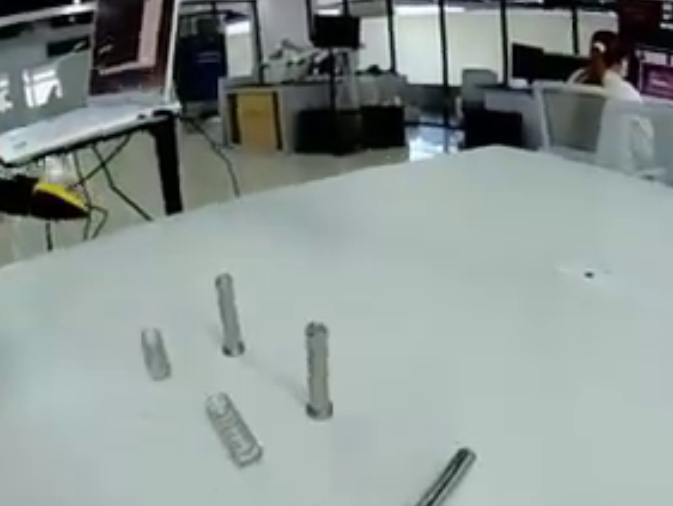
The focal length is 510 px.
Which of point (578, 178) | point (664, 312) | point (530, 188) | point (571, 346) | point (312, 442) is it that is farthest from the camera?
point (578, 178)

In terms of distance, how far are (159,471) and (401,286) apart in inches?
12.31

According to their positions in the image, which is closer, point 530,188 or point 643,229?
point 643,229

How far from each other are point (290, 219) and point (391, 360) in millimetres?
455

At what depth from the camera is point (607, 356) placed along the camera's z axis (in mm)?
359

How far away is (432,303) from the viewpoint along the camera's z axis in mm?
467

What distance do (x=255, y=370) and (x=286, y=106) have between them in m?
4.783

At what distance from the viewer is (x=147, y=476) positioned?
0.257m

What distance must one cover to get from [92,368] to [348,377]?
213mm

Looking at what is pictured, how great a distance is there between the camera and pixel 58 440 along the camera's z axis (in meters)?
0.286

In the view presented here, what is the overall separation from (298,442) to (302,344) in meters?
0.126

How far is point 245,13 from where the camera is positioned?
18.017 feet

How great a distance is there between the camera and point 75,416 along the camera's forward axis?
1.024 ft

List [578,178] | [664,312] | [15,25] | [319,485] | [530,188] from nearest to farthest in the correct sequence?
[319,485], [664,312], [530,188], [578,178], [15,25]

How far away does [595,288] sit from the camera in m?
0.483

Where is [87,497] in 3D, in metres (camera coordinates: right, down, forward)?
(-0.137, 0.136, 0.236)

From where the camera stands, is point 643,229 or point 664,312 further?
point 643,229

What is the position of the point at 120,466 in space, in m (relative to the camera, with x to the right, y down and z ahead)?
(-0.126, 0.126, 0.263)

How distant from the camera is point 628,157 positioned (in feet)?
3.662

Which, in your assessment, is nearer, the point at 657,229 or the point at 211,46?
the point at 657,229

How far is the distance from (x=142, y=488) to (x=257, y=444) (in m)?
0.073

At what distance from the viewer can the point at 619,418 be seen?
28.6cm

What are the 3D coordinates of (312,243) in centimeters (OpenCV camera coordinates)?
(-3.1, -1.3, 66.7)
